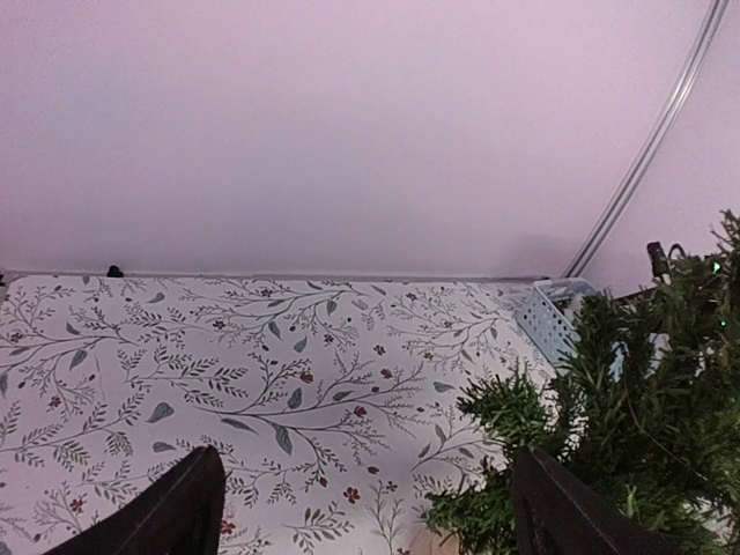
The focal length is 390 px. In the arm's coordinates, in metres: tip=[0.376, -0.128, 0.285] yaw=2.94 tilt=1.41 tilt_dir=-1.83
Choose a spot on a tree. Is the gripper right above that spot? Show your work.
Tree: at (648, 428)
Where the gripper would land: below the image
Error right in the image ≈ 0.167 m
Error up in the image ≈ 0.039 m
Image right, in the arm's axes = (cos(yaw), sin(yaw)) = (cos(2.94), sin(2.94)) = (-0.980, 0.200)
Image up, in the arm's axes = (-sin(yaw), cos(yaw)) = (-0.200, -0.980)
Move = error right · image right + error up · image up = 0.167 · (-0.980, 0.200) + 0.039 · (-0.200, -0.980) = (-0.171, -0.005) m
New position = tip + move = (0.376, -0.128) + (-0.171, -0.005) = (0.205, -0.133) m
Length of the move = √((-0.171)² + (-0.005)²) = 0.171 m
Lined up (within 0.02 m)? 0.171 ≥ 0.02, so no
